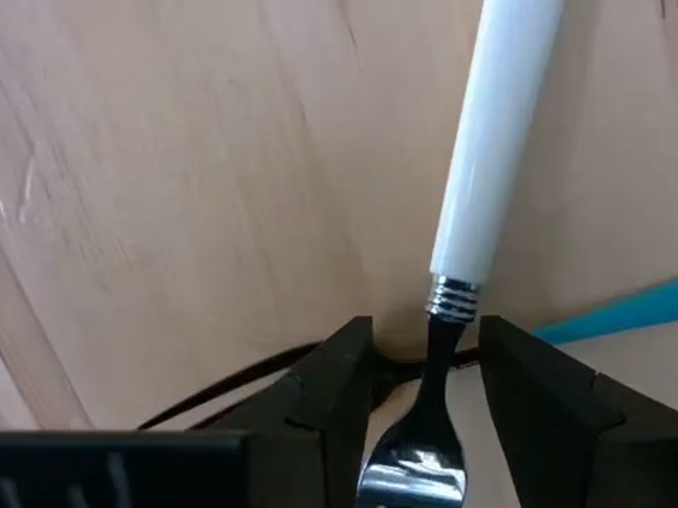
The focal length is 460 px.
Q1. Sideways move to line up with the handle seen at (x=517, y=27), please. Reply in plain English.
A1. Measured left/right from the fingertips, the handle seen at (x=517, y=27) sits 0.7 inches right.

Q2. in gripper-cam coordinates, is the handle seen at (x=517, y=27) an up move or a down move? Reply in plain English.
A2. Aiming the end effector at the handle seen at (x=517, y=27) requires, in the camera image, a move up.

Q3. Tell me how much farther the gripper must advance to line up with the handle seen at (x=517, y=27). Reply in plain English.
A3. The along-axis distance from the fingertips to the handle seen at (x=517, y=27) works out to 0.5 inches.

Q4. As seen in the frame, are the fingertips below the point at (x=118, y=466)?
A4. No.

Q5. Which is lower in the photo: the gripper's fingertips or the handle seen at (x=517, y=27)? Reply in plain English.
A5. In the photo, the gripper's fingertips appear lower than the handle seen at (x=517, y=27).

